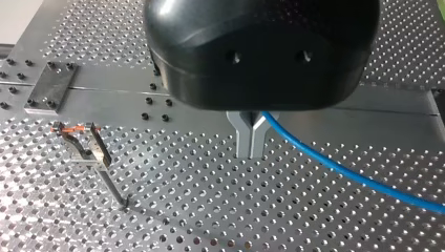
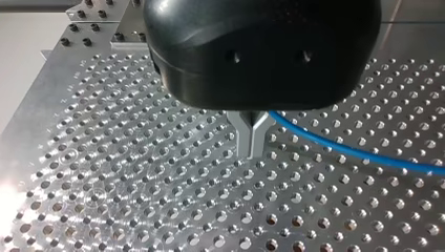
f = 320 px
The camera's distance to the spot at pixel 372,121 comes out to 30.5 cm.
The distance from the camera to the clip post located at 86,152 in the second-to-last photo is 30.1 cm.
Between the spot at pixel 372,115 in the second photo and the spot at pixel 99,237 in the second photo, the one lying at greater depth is the spot at pixel 372,115 in the second photo.
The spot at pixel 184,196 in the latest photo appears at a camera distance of 27.1 cm.
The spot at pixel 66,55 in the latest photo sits 39.1 cm from the camera.
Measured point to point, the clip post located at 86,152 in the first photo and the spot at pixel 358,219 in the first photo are 32.4 cm apart.
